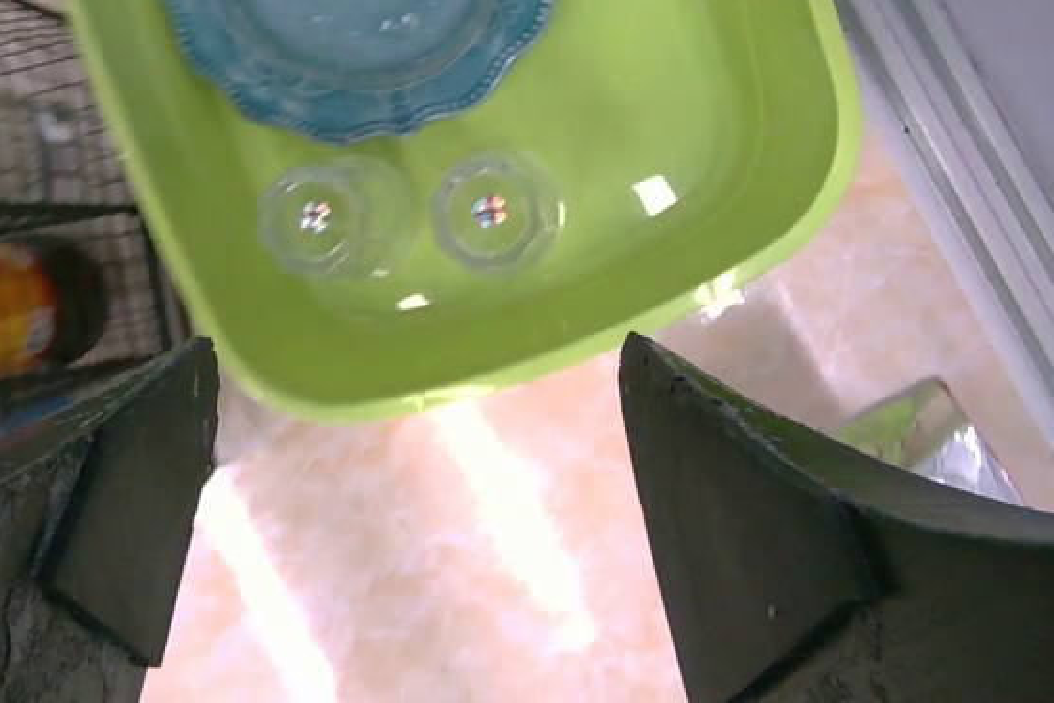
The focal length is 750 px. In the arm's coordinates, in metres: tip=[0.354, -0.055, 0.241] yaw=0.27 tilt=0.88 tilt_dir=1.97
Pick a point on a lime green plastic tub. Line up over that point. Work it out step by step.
Lime green plastic tub: at (685, 94)
Where the gripper would land: (501, 291)
Error right in the image ~ 0.086 m
Error up in the image ~ 0.093 m
Image right, in the arm's axes = (cos(yaw), sin(yaw)) = (cos(0.27), sin(0.27)) = (0.964, 0.267)
Image up, in the arm's axes = (-sin(yaw), cos(yaw)) = (-0.267, 0.964)
Move = error right * image right + error up * image up = 0.086 * (0.964, 0.267) + 0.093 * (-0.267, 0.964) = (0.058, 0.113) m
New position = tip + move = (0.354, -0.055) + (0.058, 0.113) = (0.412, 0.058) m
Length of the move = sqrt(0.058**2 + 0.113**2) = 0.127 m
Lined up before moving (within 0.02 m)? 0.127 >= 0.02, so no
